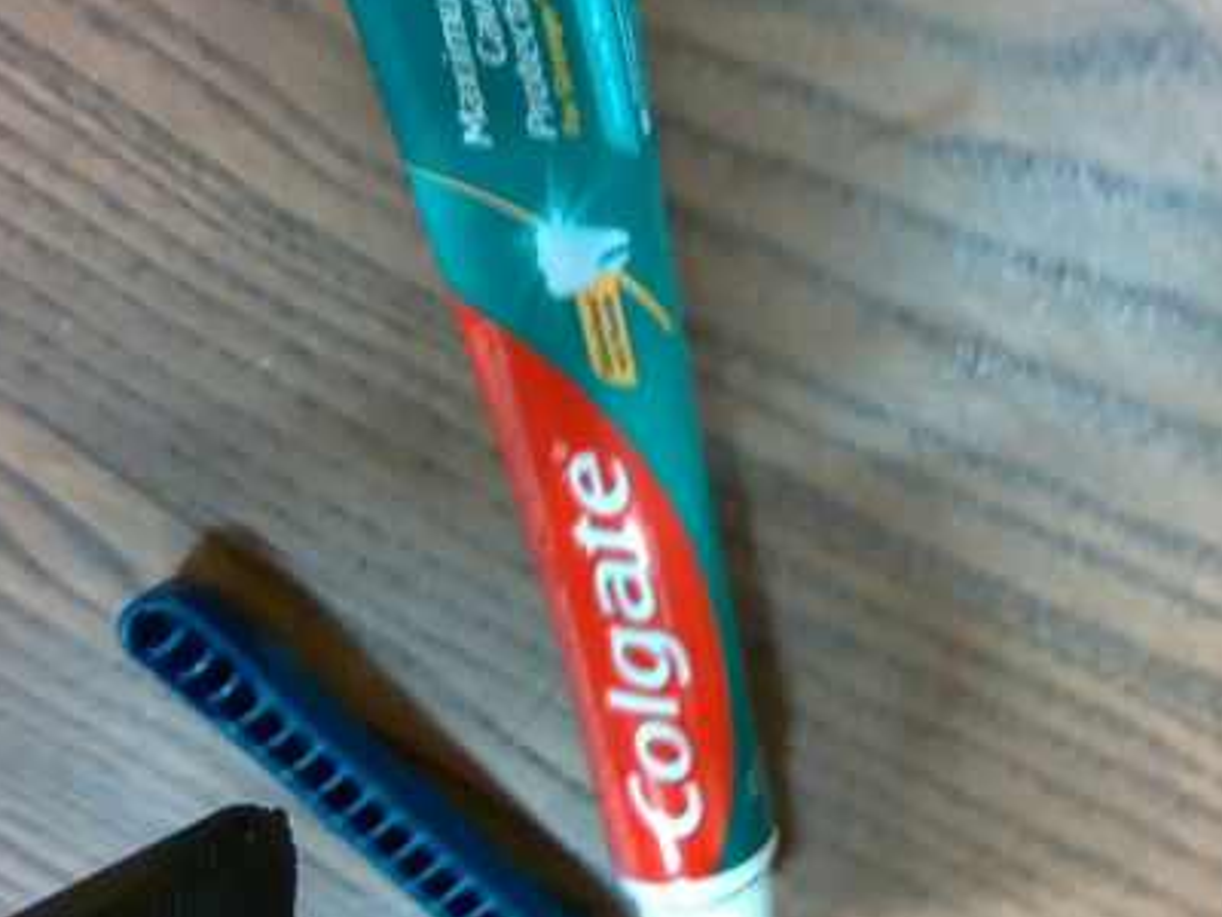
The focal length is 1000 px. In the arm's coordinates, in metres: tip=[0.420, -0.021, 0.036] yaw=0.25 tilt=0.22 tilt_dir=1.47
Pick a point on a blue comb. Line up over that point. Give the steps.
Blue comb: at (190, 637)
Going straight down, the gripper lands at: (737, 745)
Offset right in the picture ≈ -0.066 m
Offset up in the picture ≈ 0.011 m
Picture right, in the arm's axes = (cos(yaw), sin(yaw)) = (cos(0.25), sin(0.25)) = (0.969, 0.247)
Picture up, in the arm's axes = (-sin(yaw), cos(yaw)) = (-0.247, 0.969)
Move = offset right * picture right + offset up * picture up = -0.066 * (0.969, 0.247) + 0.011 * (-0.247, 0.969) = (-0.067, -0.006) m
Goal = tip + move = (0.420, -0.021) + (-0.067, -0.006) = (0.353, -0.027) m
Length of the move = sqrt((-0.067)^2 + (-0.006)^2) = 0.067 m
Lined up already (within 0.02 m)? 0.067 >= 0.02, so no
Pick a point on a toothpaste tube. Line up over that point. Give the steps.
Toothpaste tube: at (502, 41)
Going straight down, the gripper lands at: (737, 745)
Offset right in the picture ≈ -0.023 m
Offset up in the picture ≈ 0.076 m
Picture right, in the arm's axes = (cos(yaw), sin(yaw)) = (cos(0.25), sin(0.25)) = (0.969, 0.247)
Picture up, in the arm's axes = (-sin(yaw), cos(yaw)) = (-0.247, 0.969)
Move = offset right * picture right + offset up * picture up = -0.023 * (0.969, 0.247) + 0.076 * (-0.247, 0.969) = (-0.041, 0.068) m
Goal = tip + move = (0.420, -0.021) + (-0.041, 0.068) = (0.379, 0.047) m
Length of the move = sqrt((-0.041)^2 + 0.068^2) = 0.079 m
Lined up already (within 0.02 m)? 0.079 >= 0.02, so no
